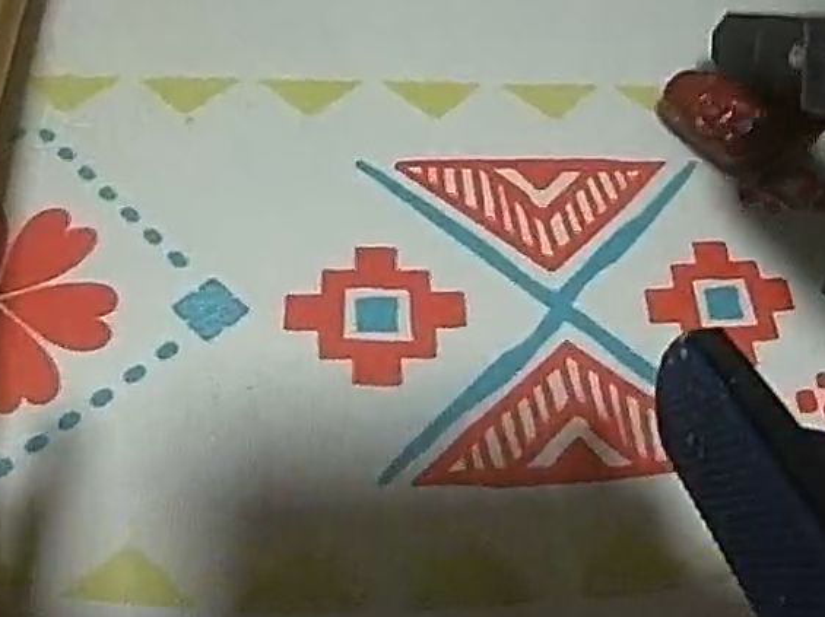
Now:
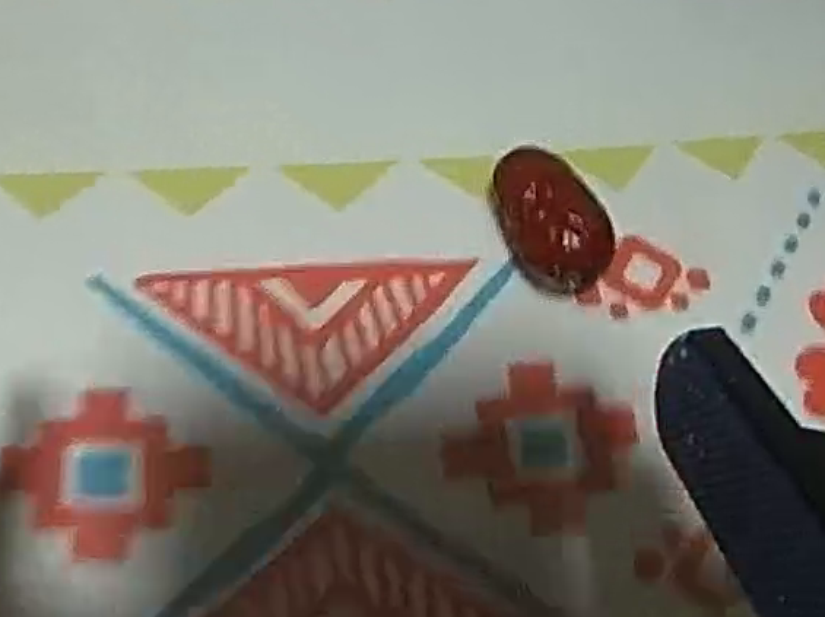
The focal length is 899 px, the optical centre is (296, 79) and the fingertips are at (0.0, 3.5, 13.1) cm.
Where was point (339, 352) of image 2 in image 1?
[563, 225]
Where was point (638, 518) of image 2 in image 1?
[797, 365]
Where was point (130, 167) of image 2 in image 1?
[382, 78]
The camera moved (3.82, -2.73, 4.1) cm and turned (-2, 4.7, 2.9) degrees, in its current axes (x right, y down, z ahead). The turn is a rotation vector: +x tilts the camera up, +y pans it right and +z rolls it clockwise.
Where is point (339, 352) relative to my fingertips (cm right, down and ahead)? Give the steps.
Same point in image 1: (563, 225)
Lens distortion: small
Without the rotation = (563, 225) rotated by (2, -4.7, -2.9) degrees = (489, 179)
Shift in y = 179 − 352 = -173 px
Pixels from centre = 179 − 79 = 100 px
Depth = (focal length × move down − pixels from centre × move ahead) / shift = (899 × (-2.73) − 100 × 4.1) / (-173) = (-2454.27 − 410) / (-173) = -2864.27 / (-173) = 16.6 cm
Right of the camera ≈ 0.8 cm
Down from the camera ≈ 5.2 cm
Offset = (right, down, depth) − fingertips = (0.8, 5.2, 16.6) − (0.0, 3.5, 13.1) = (0.8, 1.7, 3.5) cm
Would the fingertips close on that exact spot? no
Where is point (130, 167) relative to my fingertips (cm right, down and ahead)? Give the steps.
Same point in image 1: (382, 78)
Lens distortion: small
Without the rotation = (382, 78) rotated by (2, -4.7, -2.9) degrees = (307, 44)
Shift in x = 307 − 130 = 177 px
Pixels from centre = 307 − 296 = 11 px
Depth = (focal length × move right − pixels from centre × move ahead) / shift = (899 × 3.82 − 11 × 4.1) / 177 = (3434.18 − 45.1) / 177 = 3389.08 / 177 = 19.1 cm
Right of the camera = (x − centre x) × depth / focal length = (130 − 296) × 19.1 / 899 = -3.5 cm
Down from the camera = (y − centre y) × depth / focal length = (167 − 79) × 19.1 / 899 = 1.9 cm
Offset = (right, down, depth) − fingertips = (-3.5, 1.9, 19.1) − (0.0, 3.5, 13.1) = (-3.5, -1.6, 6.0) cm
Would the fingertips close on that exact spot? no
